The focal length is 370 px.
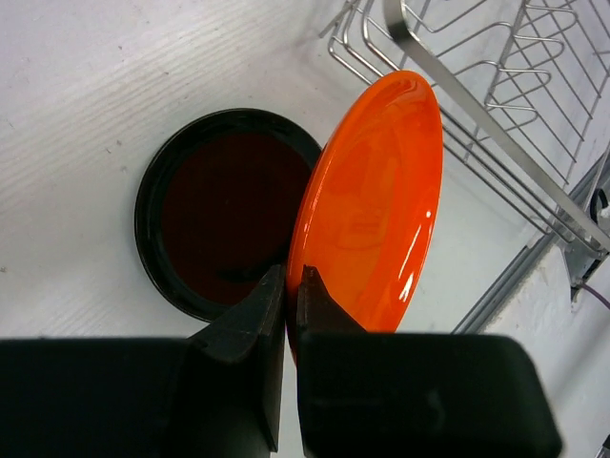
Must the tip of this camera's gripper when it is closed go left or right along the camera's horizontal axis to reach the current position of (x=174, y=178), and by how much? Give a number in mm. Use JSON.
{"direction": "left", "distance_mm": 77}

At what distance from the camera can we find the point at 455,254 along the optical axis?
15.81 inches

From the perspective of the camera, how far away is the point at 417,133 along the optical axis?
202 millimetres

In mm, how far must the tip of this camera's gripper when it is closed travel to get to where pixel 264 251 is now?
133

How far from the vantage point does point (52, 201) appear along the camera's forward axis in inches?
8.31

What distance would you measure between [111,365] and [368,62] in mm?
317

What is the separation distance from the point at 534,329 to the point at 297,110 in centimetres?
45.1

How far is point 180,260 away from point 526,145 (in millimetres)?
407

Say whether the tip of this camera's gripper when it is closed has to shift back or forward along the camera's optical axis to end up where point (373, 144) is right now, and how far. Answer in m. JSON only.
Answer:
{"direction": "forward", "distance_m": 0.045}

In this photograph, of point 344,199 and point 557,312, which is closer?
point 344,199

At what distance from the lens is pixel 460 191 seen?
38.9 centimetres

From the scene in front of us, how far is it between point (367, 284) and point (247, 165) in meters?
0.116

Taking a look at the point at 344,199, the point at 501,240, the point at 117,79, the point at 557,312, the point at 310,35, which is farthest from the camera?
the point at 557,312

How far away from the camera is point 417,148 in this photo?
0.685 ft

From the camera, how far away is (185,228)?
0.802ft

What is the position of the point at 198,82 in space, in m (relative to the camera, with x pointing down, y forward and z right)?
(-0.098, 0.240, -0.071)

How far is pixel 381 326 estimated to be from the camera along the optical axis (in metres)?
0.220

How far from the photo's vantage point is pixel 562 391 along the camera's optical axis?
0.586 metres

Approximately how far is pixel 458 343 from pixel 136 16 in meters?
0.256

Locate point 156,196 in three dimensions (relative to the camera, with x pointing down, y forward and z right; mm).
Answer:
(-23, 222, -90)

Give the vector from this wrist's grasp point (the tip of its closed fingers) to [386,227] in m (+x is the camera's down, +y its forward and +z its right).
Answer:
(-0.020, 0.073, 0.053)

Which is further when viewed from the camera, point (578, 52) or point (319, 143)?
point (578, 52)

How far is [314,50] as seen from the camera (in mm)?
278

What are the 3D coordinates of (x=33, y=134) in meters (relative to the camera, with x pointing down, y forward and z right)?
(-0.055, 0.201, -0.150)

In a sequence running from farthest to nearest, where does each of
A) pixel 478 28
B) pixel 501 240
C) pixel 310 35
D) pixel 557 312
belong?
1. pixel 557 312
2. pixel 501 240
3. pixel 478 28
4. pixel 310 35

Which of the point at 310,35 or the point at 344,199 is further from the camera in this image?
the point at 310,35

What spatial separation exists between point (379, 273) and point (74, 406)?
20.3 centimetres
